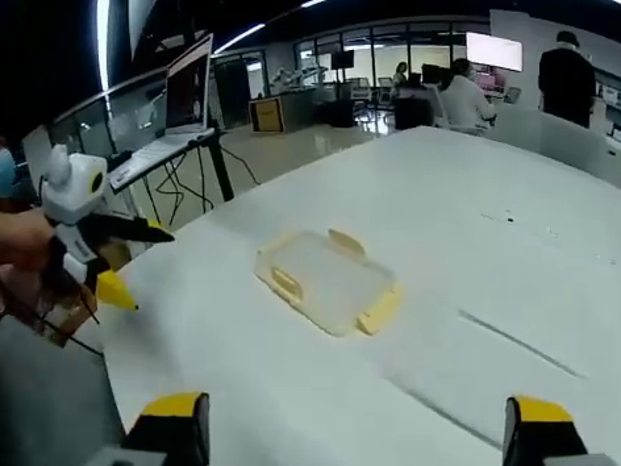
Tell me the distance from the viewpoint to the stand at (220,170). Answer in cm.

83.6 cm

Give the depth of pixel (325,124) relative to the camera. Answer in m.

4.592 m

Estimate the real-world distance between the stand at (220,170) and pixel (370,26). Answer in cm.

515.0 cm

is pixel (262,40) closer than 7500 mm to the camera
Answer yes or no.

yes

